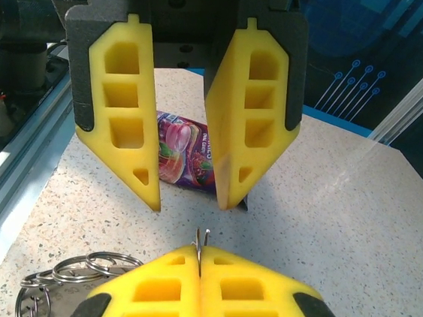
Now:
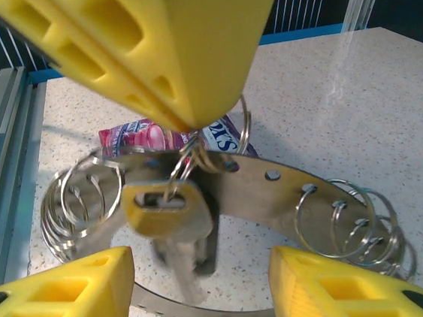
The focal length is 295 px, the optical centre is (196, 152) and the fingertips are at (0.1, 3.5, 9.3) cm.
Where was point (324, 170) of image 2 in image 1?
[289, 226]
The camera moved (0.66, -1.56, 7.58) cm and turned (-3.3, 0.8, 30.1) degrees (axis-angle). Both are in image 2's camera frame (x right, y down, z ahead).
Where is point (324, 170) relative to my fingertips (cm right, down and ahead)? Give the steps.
Match in image 1: (289, 226)
Lens distortion: small
With the camera's turn undone = (289, 226) rotated by (3.3, -0.8, -30.1) degrees = (304, 154)
Disparity in x = 304 − 324 = -20 px
Pixels from centre = 304 − 196 = 108 px
Depth = (focal length × move right − pixels from centre × move ahead) / disparity = (295 × 0.66 − 108 × 7.58) / (-20) = (194.7 − 818.64) / (-20) = -623.94 / (-20) = 31.2 cm
Right of the camera ≈ 13.7 cm
Down from the camera ≈ 2.0 cm
From the fingertips = (right, down, depth) − fingertips = (13.7, 2.0, 31.2) − (0.1, 3.5, 9.3) = (13.6, -1.5, 21.9) cm
Between the fingers? no
